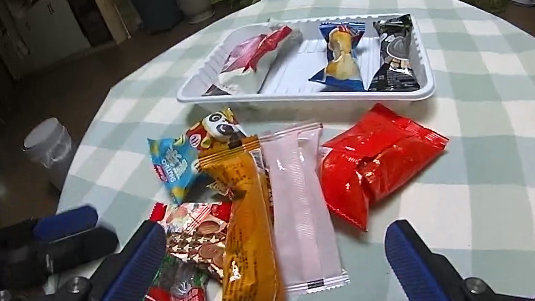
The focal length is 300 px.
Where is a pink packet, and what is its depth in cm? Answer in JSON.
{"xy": [306, 244], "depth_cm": 17.6}
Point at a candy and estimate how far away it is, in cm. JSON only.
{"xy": [385, 149], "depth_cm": 20.1}
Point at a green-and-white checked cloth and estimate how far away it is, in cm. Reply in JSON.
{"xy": [515, 200], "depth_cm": 16.3}
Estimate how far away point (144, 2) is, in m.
2.262
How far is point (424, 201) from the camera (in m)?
0.191
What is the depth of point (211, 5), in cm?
229.6
